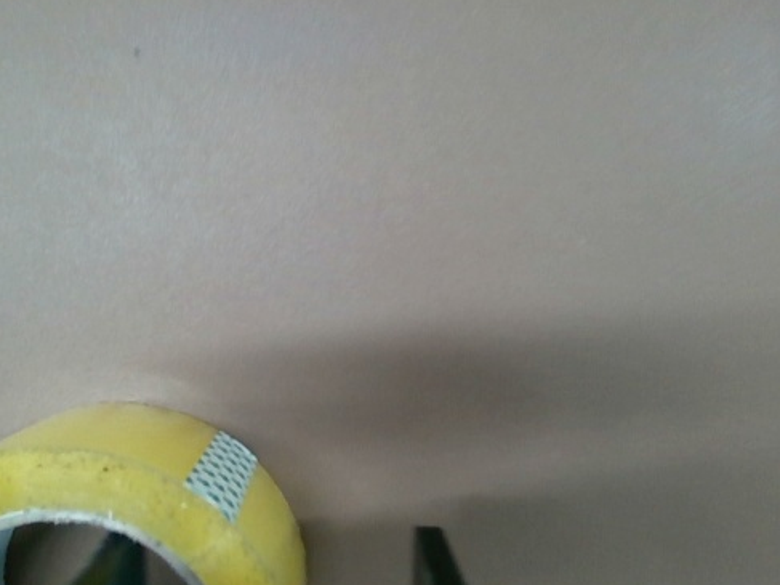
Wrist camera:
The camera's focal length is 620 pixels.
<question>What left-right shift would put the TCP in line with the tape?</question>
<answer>Left: 2.7 centimeters.</answer>
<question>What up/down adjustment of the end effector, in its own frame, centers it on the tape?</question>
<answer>Up: 3.2 centimeters.</answer>
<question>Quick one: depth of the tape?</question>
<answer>13.3 centimeters.</answer>
